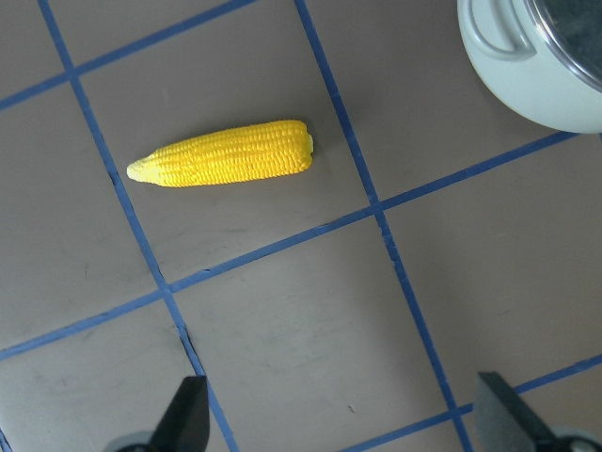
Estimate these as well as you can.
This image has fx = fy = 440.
The axial distance from the jaws to the lid is 15 centimetres.
Depth aside, aligning with the corn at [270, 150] needs a move of 4 centimetres to the left and 10 centimetres up.
To line the gripper up with the lid, it needs to move 18 centimetres to the right.
In the camera picture, the jaws need to travel toward the lid by going up.
